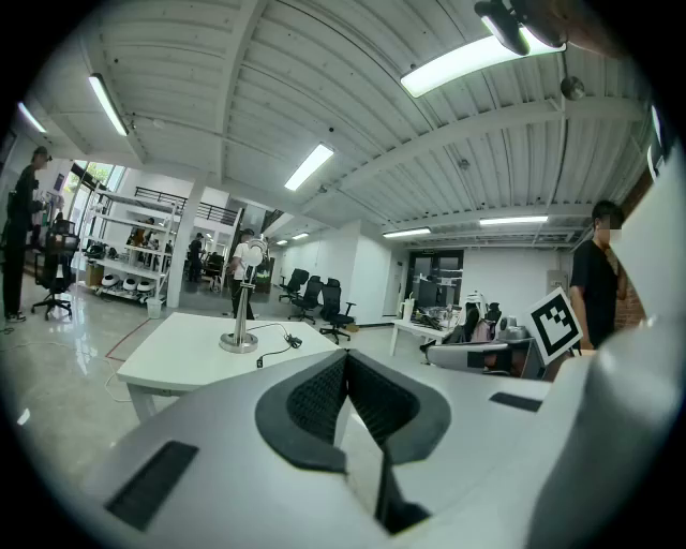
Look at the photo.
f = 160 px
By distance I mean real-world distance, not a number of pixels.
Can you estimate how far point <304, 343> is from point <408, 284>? ~17.0 feet
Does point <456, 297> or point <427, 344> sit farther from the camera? point <456, 297>
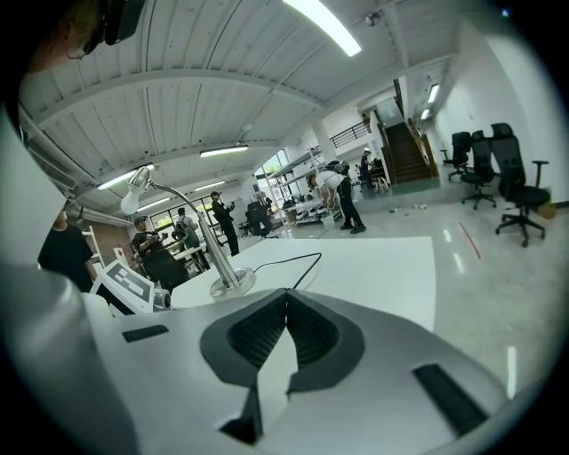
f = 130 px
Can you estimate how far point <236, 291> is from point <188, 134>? ~10.3 feet
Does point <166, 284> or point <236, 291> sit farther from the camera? point <166, 284>
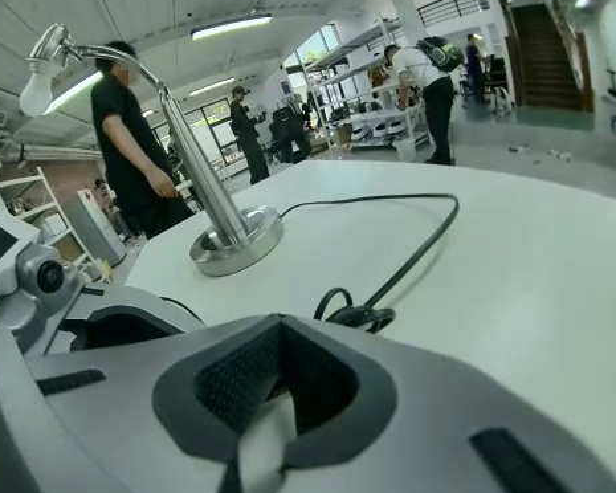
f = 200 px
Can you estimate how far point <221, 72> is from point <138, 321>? ~17.7 feet
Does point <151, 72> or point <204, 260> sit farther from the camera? point <151, 72>
